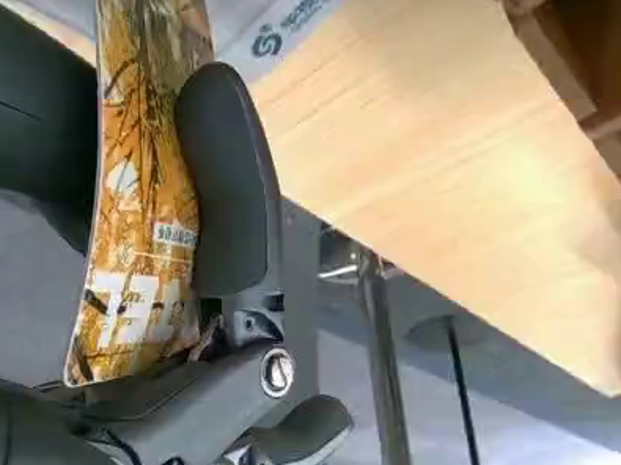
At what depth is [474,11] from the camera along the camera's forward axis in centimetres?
23.2

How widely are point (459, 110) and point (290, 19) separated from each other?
9.9 centimetres

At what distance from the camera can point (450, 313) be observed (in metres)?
2.25

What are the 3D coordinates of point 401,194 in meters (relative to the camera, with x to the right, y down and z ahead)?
(0.039, -0.017, 0.310)

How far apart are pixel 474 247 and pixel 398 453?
1.27m

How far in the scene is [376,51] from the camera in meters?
0.24

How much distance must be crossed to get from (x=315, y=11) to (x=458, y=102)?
92 mm

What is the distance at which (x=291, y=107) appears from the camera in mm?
259

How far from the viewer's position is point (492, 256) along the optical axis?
1.185 feet

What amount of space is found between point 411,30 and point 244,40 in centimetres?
6.6

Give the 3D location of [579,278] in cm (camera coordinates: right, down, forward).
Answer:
(14.3, 2.5, 39.1)

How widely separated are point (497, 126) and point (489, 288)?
0.444ft

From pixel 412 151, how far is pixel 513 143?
40mm

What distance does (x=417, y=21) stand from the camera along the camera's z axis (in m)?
0.23

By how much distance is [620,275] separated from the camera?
0.39 m

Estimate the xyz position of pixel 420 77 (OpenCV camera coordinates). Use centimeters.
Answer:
(3.8, -5.6, 25.5)

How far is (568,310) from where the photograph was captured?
0.42 m

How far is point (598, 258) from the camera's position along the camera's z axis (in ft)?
1.22
